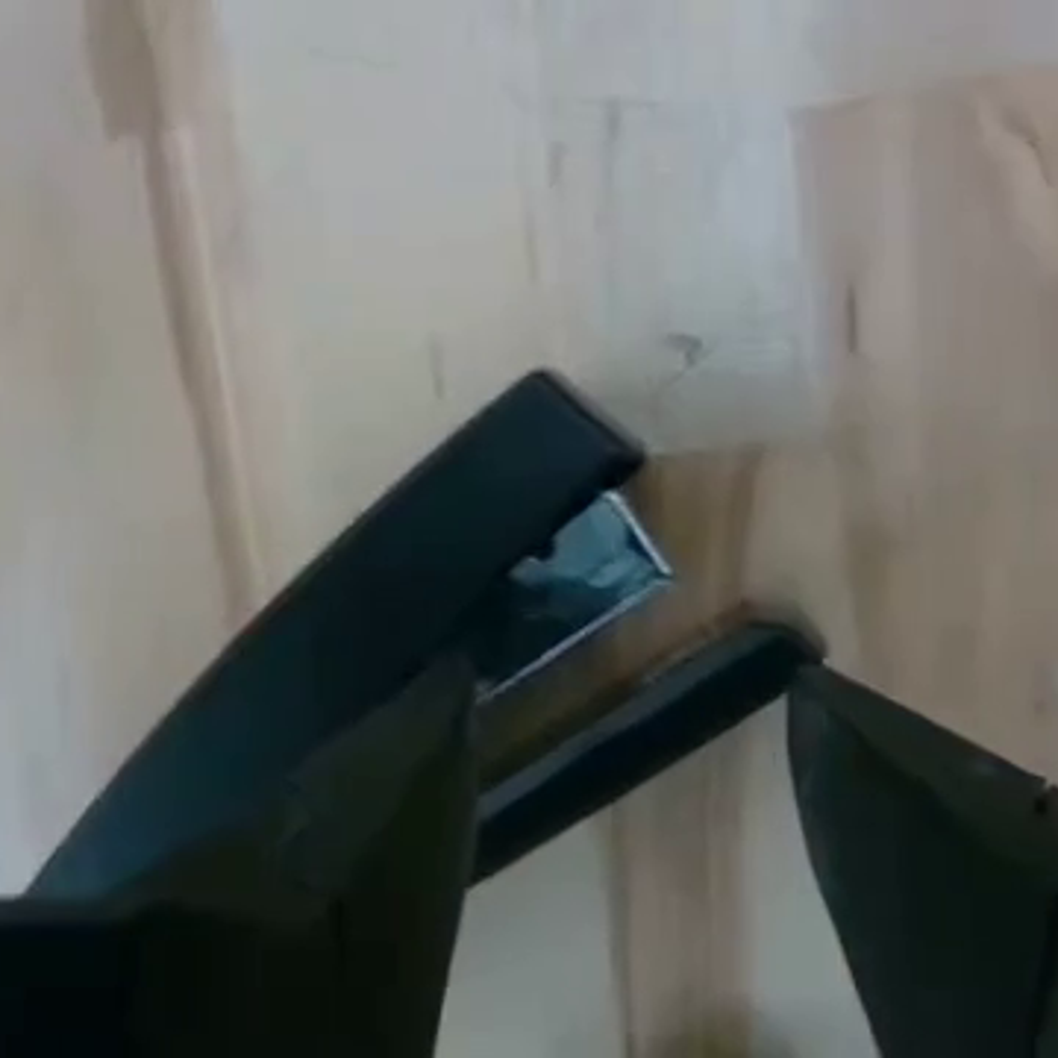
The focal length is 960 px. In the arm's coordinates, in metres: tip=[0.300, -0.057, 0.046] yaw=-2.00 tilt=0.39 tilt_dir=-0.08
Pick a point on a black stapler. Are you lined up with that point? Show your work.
Black stapler: pixel (548, 553)
Spot straight below the gripper: (649, 667)
Error right in the picture ~ -0.016 m
Error up in the picture ~ 0.017 m
Picture right, in the arm's axes = (cos(yaw), sin(yaw)) = (cos(-2.00), sin(-2.00)) = (-0.416, -0.909)
Picture up, in the arm's axes = (-sin(yaw), cos(yaw)) = (0.909, -0.416)
Move = error right * picture right + error up * picture up = -0.016 * (-0.416, -0.909) + 0.017 * (0.909, -0.416) = (0.022, 0.007) m
Goal = tip + move = (0.300, -0.057) + (0.022, 0.007) = (0.322, -0.050) m
Distance to move = sqrt(0.022**2 + 0.007**2) = 0.023 m
Lined up (within 0.02 m)? 0.023 >= 0.02, so no
